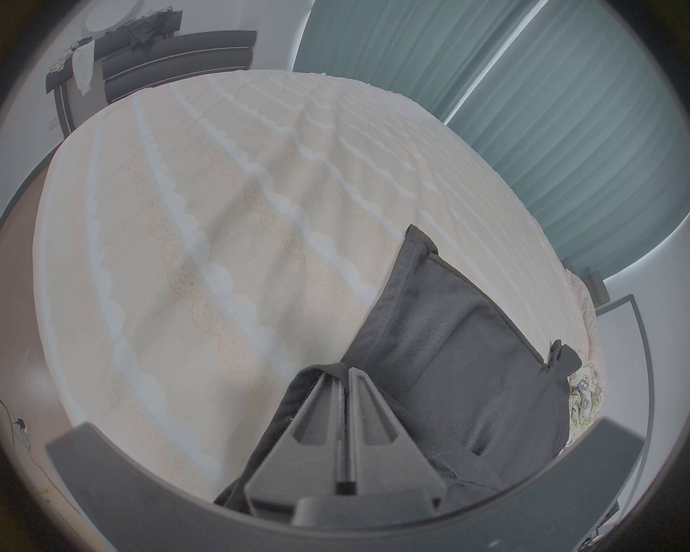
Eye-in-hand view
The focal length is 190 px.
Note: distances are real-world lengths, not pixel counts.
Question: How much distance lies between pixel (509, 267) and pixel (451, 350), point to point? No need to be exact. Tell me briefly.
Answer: Best guess: 26 cm.

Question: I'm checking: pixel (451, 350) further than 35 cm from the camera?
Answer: no

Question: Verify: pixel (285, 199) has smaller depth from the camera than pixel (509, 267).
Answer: yes

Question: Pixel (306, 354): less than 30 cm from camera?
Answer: yes

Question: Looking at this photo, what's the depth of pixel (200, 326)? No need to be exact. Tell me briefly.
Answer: Somewhere near 9 cm.

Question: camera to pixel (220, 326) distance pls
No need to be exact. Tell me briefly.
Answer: 10 cm.

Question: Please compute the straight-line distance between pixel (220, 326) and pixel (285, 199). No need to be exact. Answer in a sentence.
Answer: That's roughly 11 cm.

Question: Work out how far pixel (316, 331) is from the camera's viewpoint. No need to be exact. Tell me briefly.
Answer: Maybe 12 cm.

